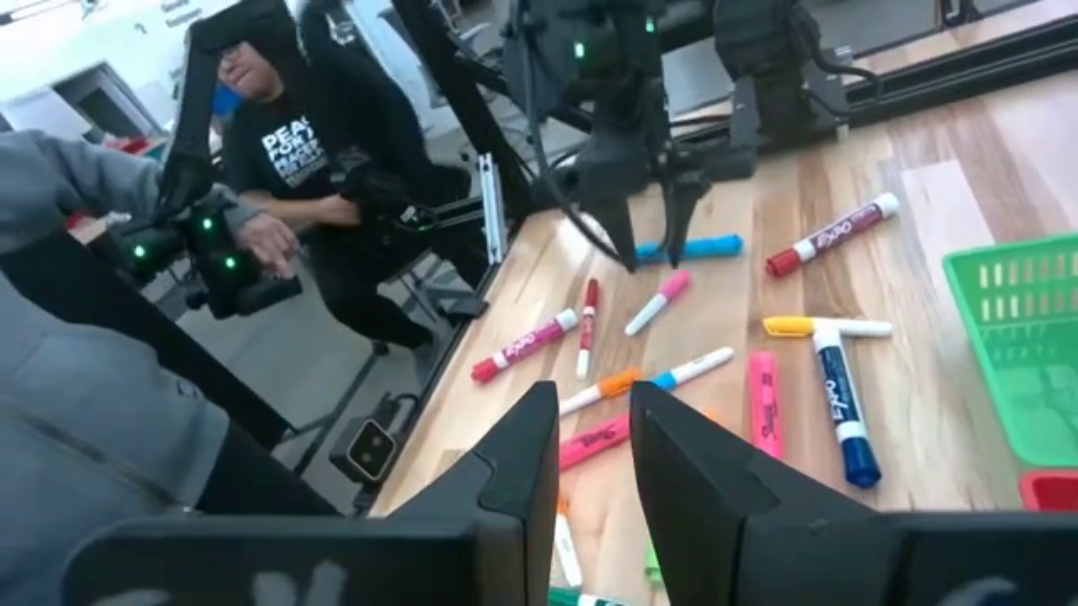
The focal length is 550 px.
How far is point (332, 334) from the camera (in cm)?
276.1
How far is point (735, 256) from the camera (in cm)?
51.7
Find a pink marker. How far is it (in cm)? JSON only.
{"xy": [560, 325], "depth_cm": 54.3}
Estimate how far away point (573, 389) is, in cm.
48.3
